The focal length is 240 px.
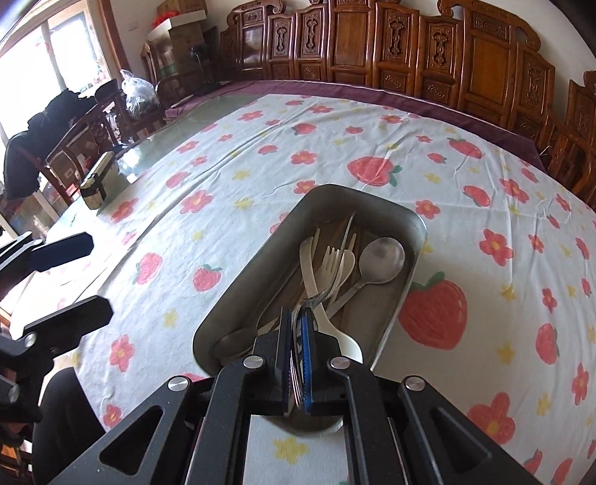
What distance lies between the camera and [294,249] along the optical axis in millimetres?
250

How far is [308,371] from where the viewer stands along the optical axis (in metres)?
0.075

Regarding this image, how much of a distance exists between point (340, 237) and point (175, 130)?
25.65 inches

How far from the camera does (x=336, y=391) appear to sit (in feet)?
0.222

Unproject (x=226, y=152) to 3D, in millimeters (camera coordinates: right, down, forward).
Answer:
(-138, -177, 435)

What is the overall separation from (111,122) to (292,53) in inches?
49.38

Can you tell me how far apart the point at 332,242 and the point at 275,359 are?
0.593 ft

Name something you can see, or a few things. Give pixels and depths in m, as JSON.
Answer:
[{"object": "cream plastic fork", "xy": [330, 266], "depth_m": 0.216}, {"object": "cream plastic knife", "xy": [308, 262], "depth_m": 0.219}, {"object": "steel spoon", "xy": [379, 260], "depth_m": 0.220}]

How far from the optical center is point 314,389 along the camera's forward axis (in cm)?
6.8

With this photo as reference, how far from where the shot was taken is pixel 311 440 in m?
0.142

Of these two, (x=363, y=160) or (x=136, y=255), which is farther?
(x=363, y=160)

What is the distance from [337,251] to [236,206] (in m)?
0.171

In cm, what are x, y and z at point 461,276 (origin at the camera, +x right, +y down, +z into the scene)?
(17.7, 3.5, 21.5)

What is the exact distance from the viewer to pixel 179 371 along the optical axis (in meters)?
0.188

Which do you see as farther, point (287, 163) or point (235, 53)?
point (235, 53)

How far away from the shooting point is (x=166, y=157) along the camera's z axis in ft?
1.603

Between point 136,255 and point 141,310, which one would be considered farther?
point 136,255

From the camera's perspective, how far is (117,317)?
9.07 inches
